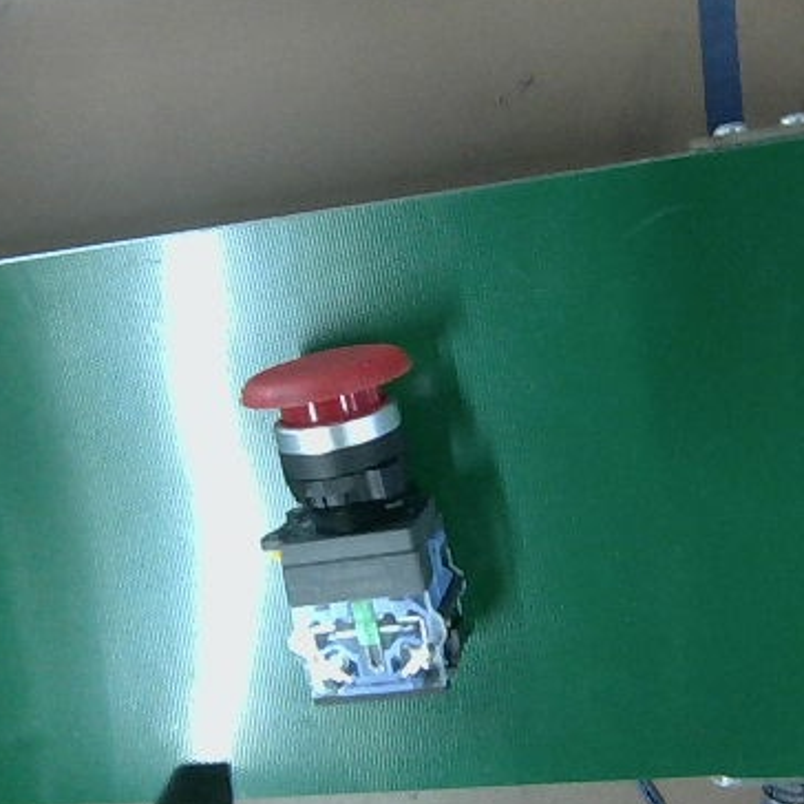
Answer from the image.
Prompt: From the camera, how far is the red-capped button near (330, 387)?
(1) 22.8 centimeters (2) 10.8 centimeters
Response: 1

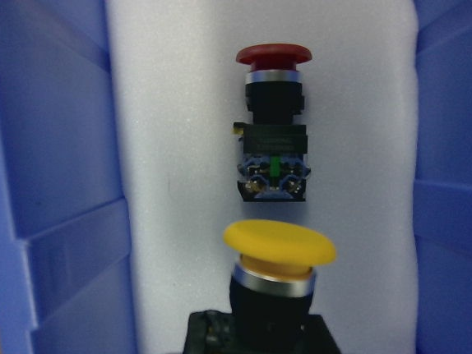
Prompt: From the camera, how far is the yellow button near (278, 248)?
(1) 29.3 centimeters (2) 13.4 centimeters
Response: 2

